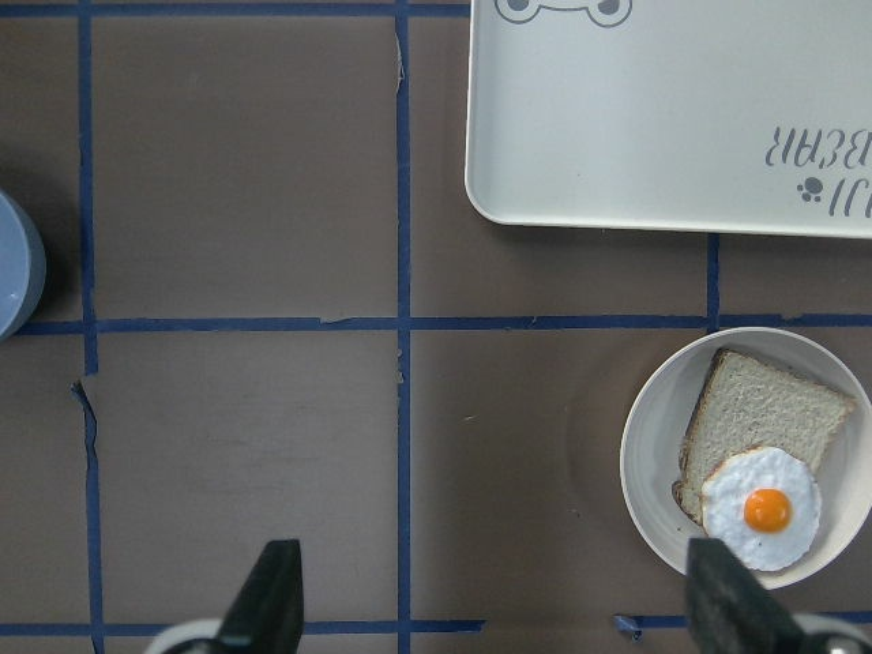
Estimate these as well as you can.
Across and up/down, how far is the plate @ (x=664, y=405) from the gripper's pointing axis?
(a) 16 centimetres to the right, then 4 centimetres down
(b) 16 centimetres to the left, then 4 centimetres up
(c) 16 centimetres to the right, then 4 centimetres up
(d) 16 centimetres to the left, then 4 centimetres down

(a) 16 centimetres to the right, then 4 centimetres down

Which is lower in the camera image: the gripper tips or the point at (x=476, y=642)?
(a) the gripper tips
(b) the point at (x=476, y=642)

(b) the point at (x=476, y=642)

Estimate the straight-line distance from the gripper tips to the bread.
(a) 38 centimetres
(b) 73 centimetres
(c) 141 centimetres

(a) 38 centimetres

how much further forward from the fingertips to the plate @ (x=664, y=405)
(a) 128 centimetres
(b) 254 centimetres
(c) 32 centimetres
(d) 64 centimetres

(c) 32 centimetres

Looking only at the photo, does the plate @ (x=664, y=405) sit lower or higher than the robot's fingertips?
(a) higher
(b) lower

(a) higher

